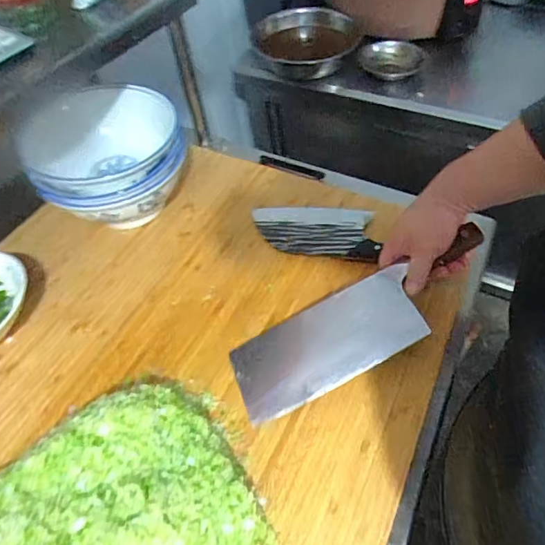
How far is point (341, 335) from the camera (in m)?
0.536
